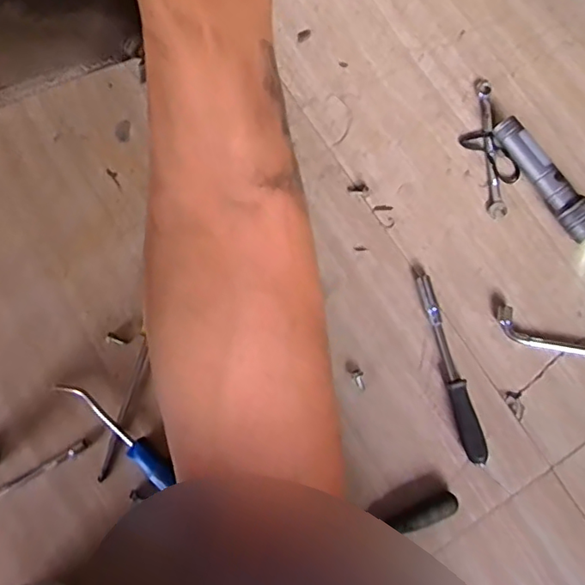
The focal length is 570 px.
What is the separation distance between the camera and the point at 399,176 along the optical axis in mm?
607

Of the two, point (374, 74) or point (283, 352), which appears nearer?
point (283, 352)

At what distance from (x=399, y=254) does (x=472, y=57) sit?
246mm

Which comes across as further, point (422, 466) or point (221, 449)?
point (422, 466)

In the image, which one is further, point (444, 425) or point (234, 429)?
point (444, 425)

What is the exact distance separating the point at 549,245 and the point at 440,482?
0.262 metres

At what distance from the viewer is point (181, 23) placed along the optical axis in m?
0.199

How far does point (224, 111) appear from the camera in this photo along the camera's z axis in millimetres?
210

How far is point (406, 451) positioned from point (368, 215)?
241 millimetres

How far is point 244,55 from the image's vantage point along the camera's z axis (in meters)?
0.210

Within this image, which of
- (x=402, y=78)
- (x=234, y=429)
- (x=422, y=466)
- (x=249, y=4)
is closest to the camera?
(x=249, y=4)

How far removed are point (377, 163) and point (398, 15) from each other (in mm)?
184

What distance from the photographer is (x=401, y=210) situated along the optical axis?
0.602m

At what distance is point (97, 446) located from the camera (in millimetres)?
564

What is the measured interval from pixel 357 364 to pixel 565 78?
0.390 metres

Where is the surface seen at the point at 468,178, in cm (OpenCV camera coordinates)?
(18.9, -12.2, 60.3)

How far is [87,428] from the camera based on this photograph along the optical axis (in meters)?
0.568

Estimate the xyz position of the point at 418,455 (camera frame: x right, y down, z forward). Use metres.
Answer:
(0.123, 0.158, 0.560)

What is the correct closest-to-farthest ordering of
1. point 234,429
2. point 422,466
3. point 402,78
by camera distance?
point 234,429
point 422,466
point 402,78

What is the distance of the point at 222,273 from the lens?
22.6cm

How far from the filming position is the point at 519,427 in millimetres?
553

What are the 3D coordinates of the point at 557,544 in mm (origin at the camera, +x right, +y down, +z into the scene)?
(261, 246, 566)

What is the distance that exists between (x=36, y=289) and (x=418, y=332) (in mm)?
397
